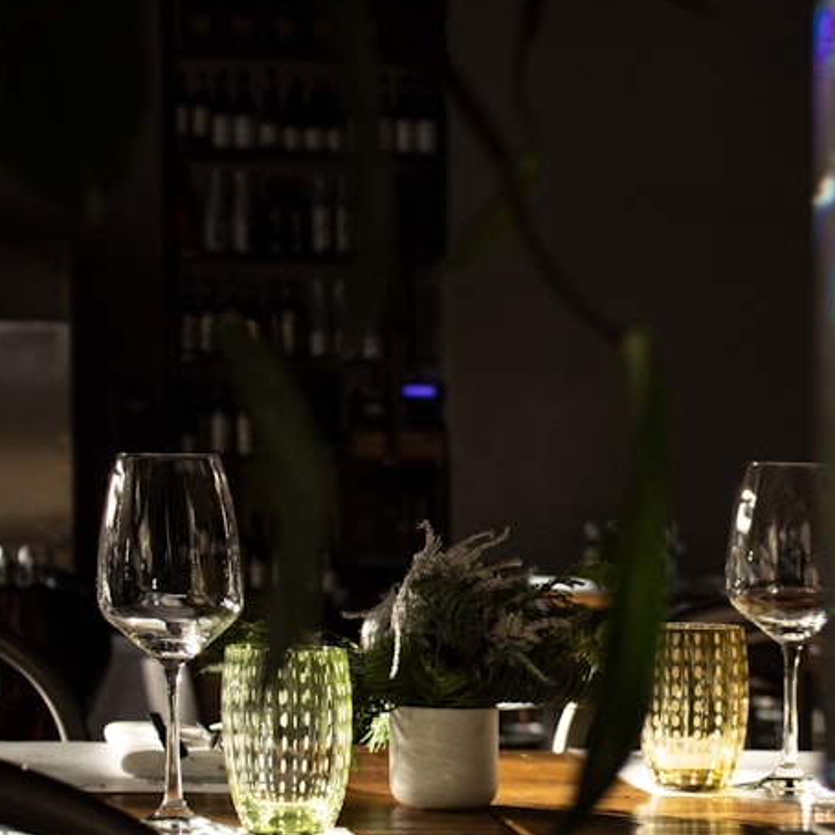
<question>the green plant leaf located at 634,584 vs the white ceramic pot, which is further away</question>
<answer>The farther one is the white ceramic pot.</answer>
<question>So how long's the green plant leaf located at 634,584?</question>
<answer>close to 0.5 ft</answer>
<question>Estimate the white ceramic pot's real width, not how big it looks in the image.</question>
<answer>Something like 0.2 ft.</answer>
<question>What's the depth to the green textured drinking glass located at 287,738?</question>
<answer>6.3 ft, roughly.</answer>
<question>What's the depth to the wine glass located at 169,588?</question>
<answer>The wine glass located at 169,588 sits about 6.4 ft away.</answer>
